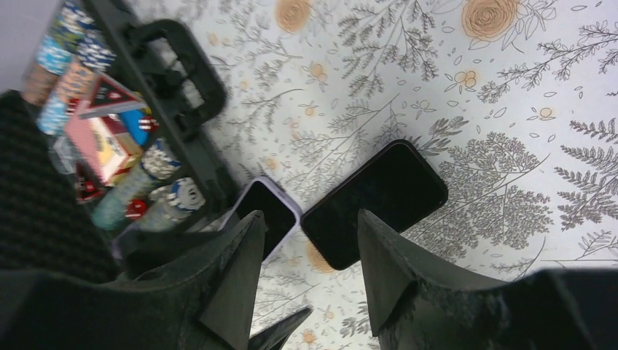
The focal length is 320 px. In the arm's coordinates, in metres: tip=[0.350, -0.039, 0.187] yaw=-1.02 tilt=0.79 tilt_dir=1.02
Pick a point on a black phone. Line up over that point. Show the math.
Black phone: pixel (396, 187)
Where the gripper would land: (387, 166)
Offset right in the image ≈ 0.009 m
Offset up in the image ≈ -0.020 m
Image right, in the arm's axes = (cos(yaw), sin(yaw)) = (cos(-1.02), sin(-1.02)) = (0.523, -0.852)
Image up, in the arm's axes = (-sin(yaw), cos(yaw)) = (0.852, 0.523)
Move = offset right × image right + offset up × image up = 0.009 × (0.523, -0.852) + (-0.020) × (0.852, 0.523) = (-0.012, -0.018) m
Target = tip + move = (0.350, -0.039) + (-0.012, -0.018) = (0.338, -0.057) m
Length of the move = √((-0.012)² + (-0.018)²) = 0.022 m
Lined up to begin with (within 0.02 m)? 0.022 ≥ 0.02, so no
